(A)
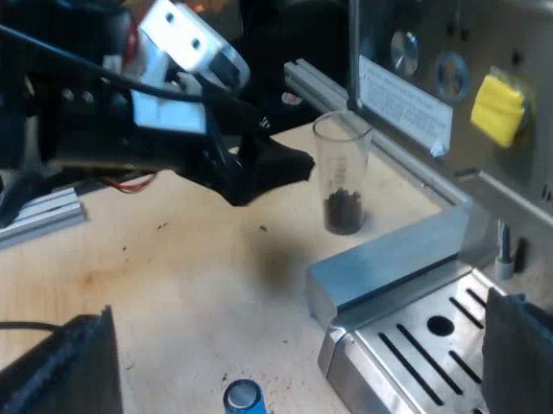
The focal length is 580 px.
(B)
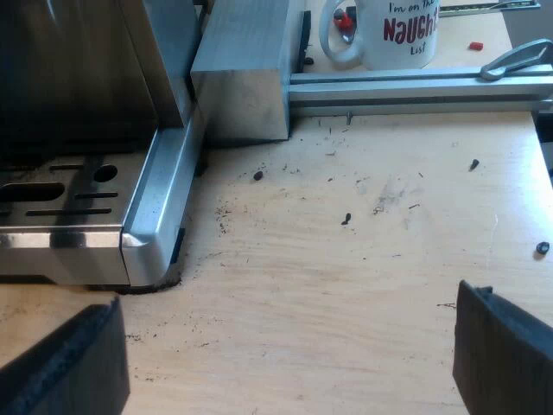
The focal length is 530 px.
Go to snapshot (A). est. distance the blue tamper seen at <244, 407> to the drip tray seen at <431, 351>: 131 mm
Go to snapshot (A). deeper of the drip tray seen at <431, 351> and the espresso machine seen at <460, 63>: the drip tray
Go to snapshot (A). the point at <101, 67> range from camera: 351 mm
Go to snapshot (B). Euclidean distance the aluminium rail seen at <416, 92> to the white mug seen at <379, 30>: 80 mm
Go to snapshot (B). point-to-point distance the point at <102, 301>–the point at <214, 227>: 104 mm
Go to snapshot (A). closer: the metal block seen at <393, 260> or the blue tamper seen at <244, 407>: the blue tamper
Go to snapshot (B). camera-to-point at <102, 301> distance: 406 mm
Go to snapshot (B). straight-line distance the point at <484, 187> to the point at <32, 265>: 356 mm
